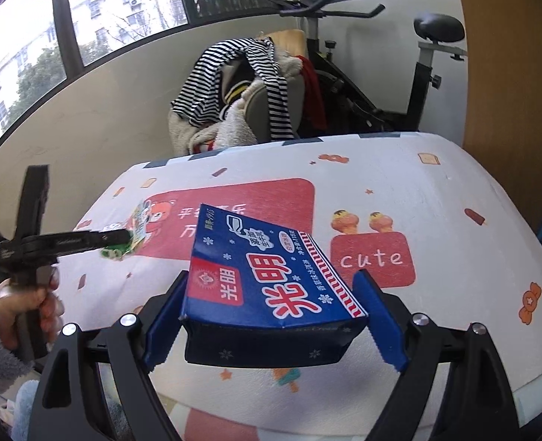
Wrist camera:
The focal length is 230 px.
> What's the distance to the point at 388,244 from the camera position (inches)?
It's about 9.5 inches away.
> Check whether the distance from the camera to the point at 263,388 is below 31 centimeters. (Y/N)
Y
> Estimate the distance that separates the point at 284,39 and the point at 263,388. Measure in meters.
Estimated: 1.085 meters.
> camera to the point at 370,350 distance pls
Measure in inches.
Close to 6.4 inches.
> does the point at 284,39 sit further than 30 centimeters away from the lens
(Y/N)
Y
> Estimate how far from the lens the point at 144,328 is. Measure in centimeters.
I'd say 6.8 centimeters.
